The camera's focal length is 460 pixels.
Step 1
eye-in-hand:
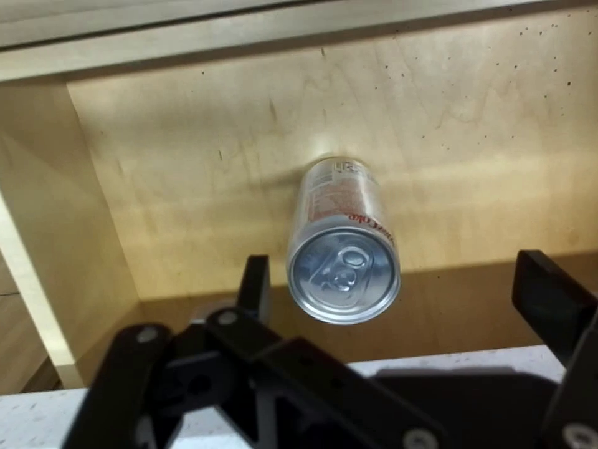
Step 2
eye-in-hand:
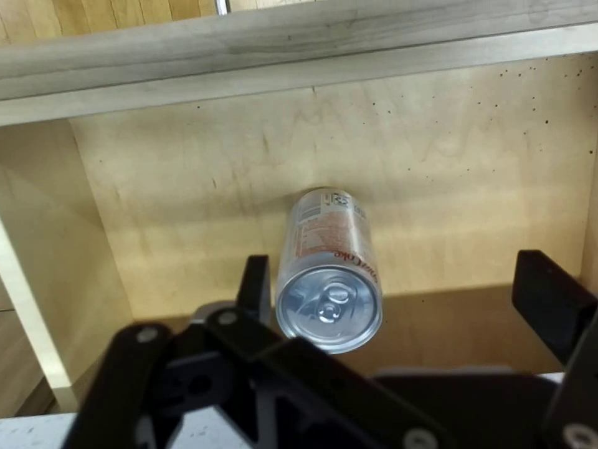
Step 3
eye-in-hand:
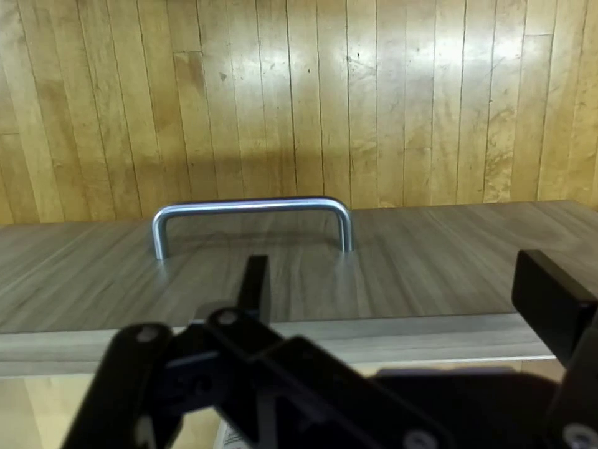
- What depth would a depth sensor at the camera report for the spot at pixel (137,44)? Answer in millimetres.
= 951
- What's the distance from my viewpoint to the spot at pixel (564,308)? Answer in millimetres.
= 129
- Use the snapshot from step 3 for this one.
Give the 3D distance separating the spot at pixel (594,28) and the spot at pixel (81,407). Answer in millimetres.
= 1058
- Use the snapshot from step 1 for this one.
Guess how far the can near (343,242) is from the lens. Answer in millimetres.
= 211
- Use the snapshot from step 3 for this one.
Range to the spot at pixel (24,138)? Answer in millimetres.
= 1021
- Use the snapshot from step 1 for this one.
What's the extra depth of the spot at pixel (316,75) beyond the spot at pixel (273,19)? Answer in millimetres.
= 109
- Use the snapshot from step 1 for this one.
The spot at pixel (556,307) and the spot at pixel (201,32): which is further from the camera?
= spot at pixel (201,32)
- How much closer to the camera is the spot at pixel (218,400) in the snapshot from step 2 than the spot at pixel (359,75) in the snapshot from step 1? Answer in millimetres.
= 160
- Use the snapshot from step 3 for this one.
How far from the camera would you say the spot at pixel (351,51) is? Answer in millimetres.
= 903
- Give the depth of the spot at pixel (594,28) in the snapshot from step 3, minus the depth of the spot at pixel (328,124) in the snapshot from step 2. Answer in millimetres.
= 563
